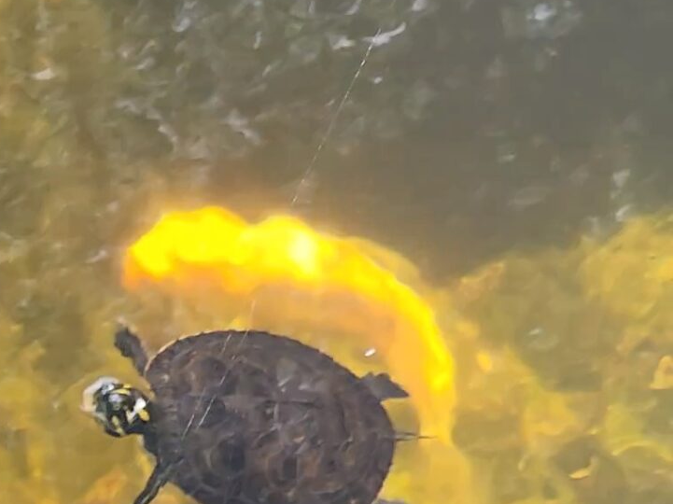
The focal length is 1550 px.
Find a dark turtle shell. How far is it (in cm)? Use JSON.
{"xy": [268, 431], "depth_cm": 85.0}
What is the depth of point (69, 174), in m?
0.917
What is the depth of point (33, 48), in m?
0.929
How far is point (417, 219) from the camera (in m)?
0.907
